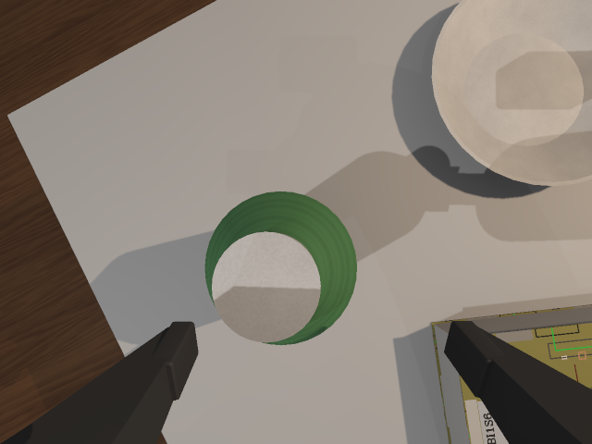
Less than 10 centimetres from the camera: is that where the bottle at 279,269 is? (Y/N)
Y

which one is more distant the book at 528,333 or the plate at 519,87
the plate

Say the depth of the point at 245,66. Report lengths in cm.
22.9 centimetres

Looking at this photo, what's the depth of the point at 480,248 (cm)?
21.5 centimetres

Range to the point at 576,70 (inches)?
8.6 inches

